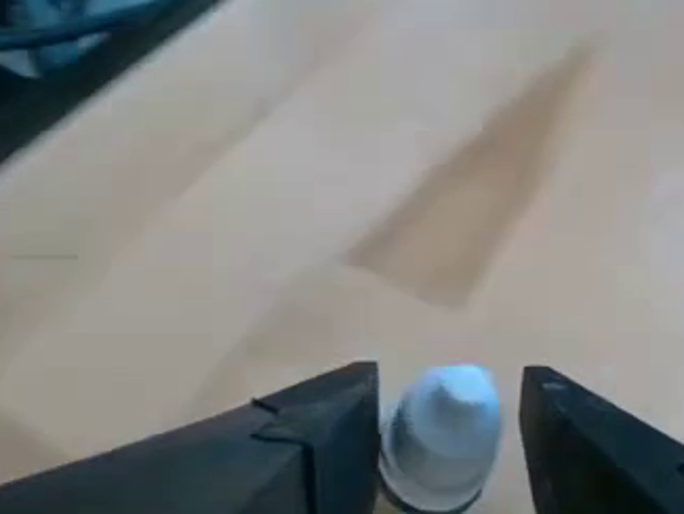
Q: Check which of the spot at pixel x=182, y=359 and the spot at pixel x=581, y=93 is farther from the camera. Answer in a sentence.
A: The spot at pixel x=581, y=93 is farther.
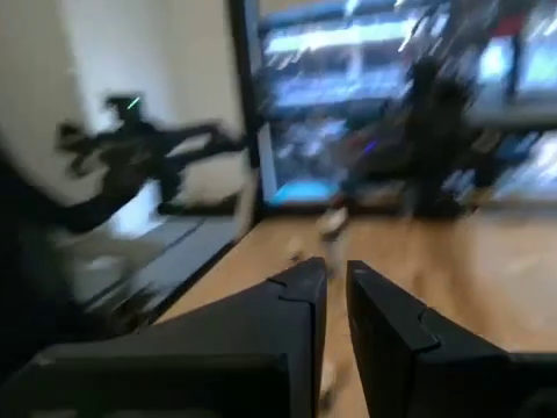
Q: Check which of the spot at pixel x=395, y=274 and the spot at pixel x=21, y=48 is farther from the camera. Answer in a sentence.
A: The spot at pixel x=21, y=48 is farther.
